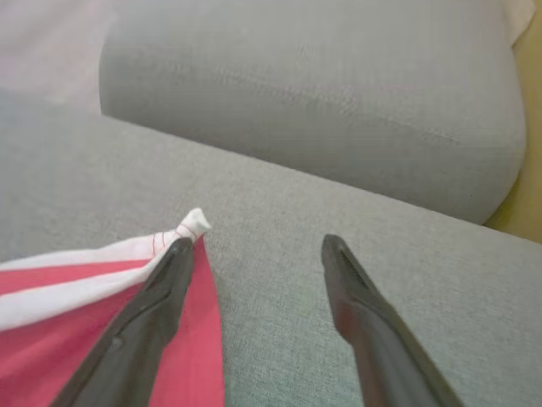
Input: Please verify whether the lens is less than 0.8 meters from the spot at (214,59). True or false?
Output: True
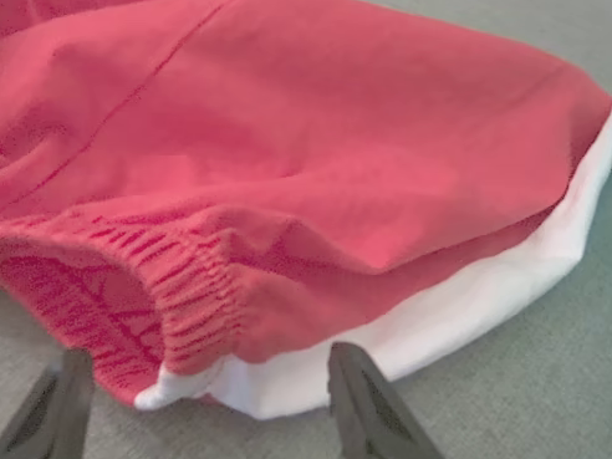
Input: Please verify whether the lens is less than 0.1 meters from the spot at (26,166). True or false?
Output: False
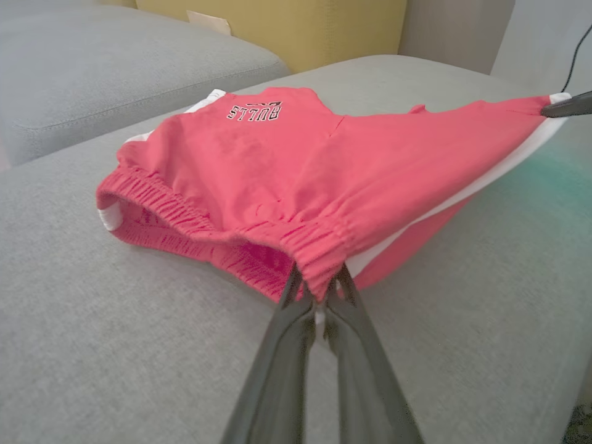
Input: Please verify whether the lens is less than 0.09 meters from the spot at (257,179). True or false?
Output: False
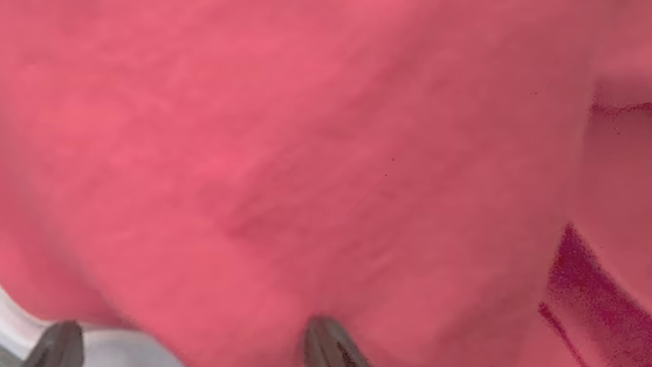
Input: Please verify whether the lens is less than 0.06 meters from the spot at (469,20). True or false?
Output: False
